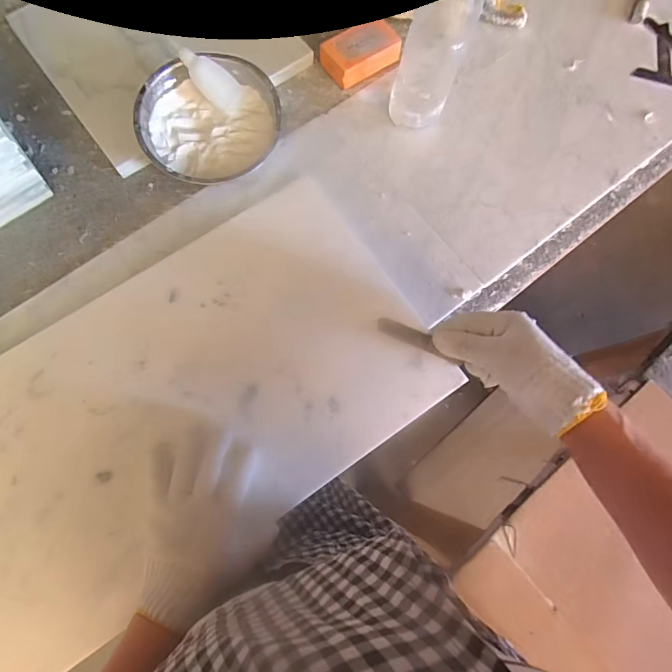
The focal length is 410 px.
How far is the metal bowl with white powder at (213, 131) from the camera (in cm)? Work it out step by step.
Opposite edges: (132, 119), (281, 119)
Actual size ≈ 17.7 cm
Size in the image = 281 - 132 = 149 px
Distance = focal length × actual size / size in the image = 410 × 17.7 / 149 = 48.7 cm
